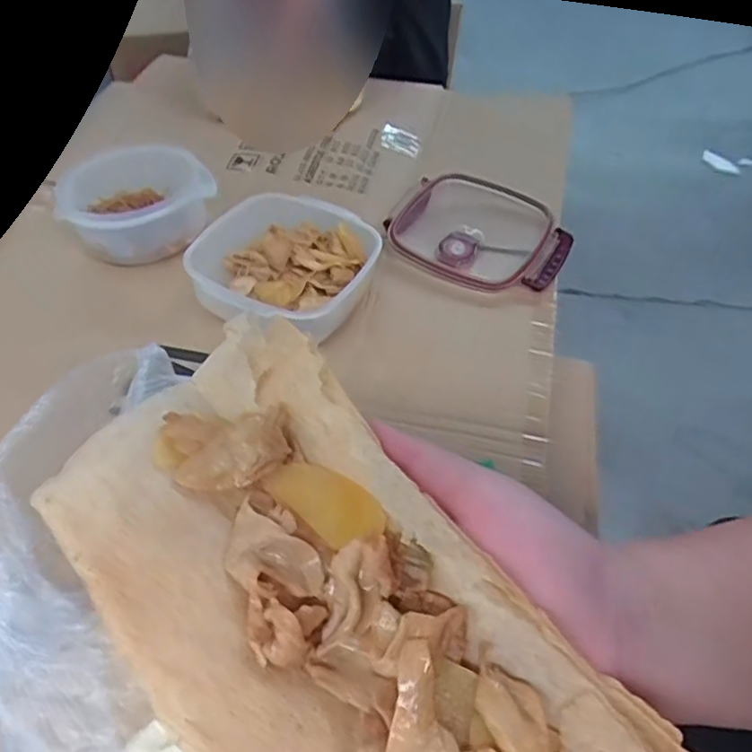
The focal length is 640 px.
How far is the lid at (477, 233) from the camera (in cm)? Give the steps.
Opposite edges: (397, 204), (560, 269)
Real size ≈ 18.5 cm
Size in pixels = sqrt((560 - 397)^2 + (269 - 204)^2) = 175 px
Depth = focal length * real size / size in pixels = 640 * 18.5 / 175 = 67.7 cm
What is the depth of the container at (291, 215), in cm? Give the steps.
Opposite edges: (189, 246), (365, 290)
Real size ≈ 16.8 cm
Size in pixels = sqrt((365 - 189)^2 + (290 - 246)^2) = 181 px
Depth = focal length * real size / size in pixels = 640 * 16.8 / 181 = 59.4 cm
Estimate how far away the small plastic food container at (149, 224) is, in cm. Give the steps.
Opposite edges: (54, 192), (216, 192)
Real size ≈ 16.7 cm
Size in pixels = 216 - 54 = 162 px
Depth = focal length * real size / size in pixels = 640 * 16.7 / 162 = 66.0 cm
